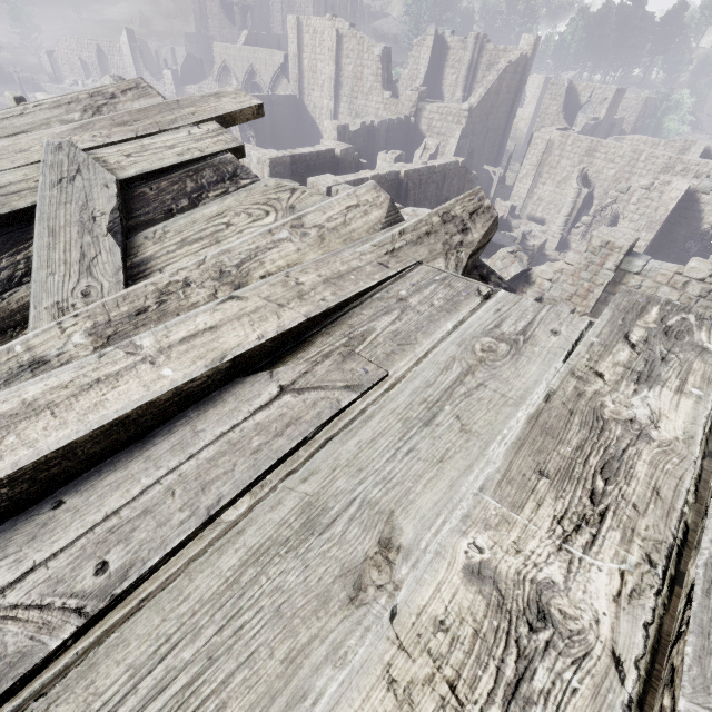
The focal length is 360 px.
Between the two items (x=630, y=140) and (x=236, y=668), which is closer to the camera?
(x=236, y=668)

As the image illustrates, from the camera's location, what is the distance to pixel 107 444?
1479mm

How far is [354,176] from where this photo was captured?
15.9m

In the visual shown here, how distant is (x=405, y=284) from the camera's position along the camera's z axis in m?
2.44

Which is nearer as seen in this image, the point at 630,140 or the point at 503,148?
the point at 630,140

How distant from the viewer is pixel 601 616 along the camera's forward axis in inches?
39.0

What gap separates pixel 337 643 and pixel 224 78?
54.5m

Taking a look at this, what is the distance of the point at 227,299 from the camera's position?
218cm

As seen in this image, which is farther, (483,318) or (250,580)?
(483,318)

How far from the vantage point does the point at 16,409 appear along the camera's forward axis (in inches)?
58.8

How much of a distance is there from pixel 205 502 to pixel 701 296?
1607 cm

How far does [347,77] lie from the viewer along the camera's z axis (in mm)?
33031

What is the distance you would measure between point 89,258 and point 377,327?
214 centimetres

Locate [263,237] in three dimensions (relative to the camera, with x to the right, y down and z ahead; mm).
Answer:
(-750, -957, 2875)

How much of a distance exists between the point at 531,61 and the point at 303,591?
143 ft

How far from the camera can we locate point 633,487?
1268 millimetres

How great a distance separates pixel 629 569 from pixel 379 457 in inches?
33.3

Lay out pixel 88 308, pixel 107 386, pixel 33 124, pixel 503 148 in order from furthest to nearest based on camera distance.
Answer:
pixel 503 148
pixel 33 124
pixel 88 308
pixel 107 386

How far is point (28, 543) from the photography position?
3.97ft

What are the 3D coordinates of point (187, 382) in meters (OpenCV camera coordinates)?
(-0.77, 0.12, 1.62)

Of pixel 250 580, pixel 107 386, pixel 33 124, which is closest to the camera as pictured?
pixel 250 580

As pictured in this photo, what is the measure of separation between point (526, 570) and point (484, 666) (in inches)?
11.6

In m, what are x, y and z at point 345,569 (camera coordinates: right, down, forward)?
(-0.03, 0.68, 1.14)
